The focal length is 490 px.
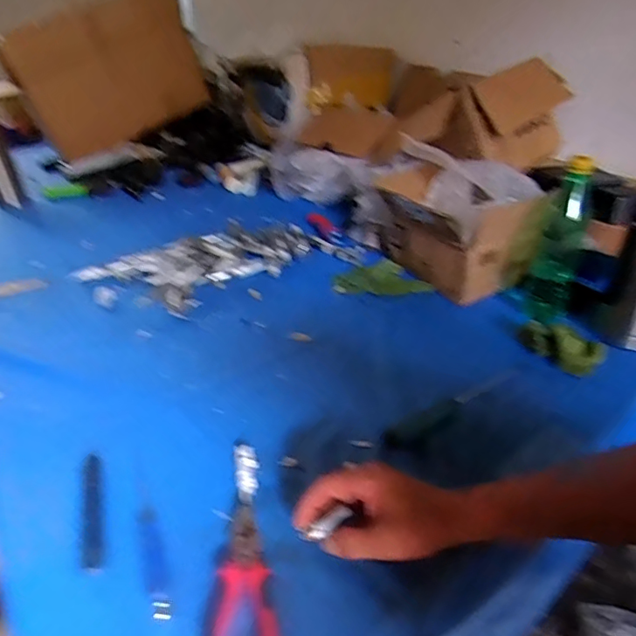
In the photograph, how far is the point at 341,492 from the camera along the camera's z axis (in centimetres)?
44.0

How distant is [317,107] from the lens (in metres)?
1.256

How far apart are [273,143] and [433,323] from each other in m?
0.855

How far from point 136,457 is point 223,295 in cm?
33.2

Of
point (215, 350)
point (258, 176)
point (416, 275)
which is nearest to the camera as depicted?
point (215, 350)

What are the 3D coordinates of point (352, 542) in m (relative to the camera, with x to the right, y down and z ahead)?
(0.029, 0.189, 0.413)

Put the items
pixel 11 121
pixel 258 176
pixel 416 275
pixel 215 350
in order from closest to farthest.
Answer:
pixel 215 350 → pixel 416 275 → pixel 258 176 → pixel 11 121

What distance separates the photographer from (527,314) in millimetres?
725

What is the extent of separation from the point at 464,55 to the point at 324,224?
73.9 cm

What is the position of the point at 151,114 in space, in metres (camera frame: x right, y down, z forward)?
(-0.489, -0.597, 1.439)

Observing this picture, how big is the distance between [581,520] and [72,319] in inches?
29.12

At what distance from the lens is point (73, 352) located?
723mm

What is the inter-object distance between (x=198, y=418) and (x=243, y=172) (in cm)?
84.1

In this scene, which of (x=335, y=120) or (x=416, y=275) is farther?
(x=335, y=120)

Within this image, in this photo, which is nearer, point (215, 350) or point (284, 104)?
point (215, 350)

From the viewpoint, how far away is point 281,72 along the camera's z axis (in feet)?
4.073

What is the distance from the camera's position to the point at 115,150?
1.395m

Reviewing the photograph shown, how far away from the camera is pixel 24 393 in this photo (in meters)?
0.652

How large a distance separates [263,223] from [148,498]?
665 mm

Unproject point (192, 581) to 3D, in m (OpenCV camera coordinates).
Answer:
(-0.109, 0.229, 0.425)

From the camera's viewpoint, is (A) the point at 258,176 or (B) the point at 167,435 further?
(A) the point at 258,176

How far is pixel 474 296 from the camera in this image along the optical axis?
76.0cm

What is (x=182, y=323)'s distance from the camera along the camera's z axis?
2.501ft
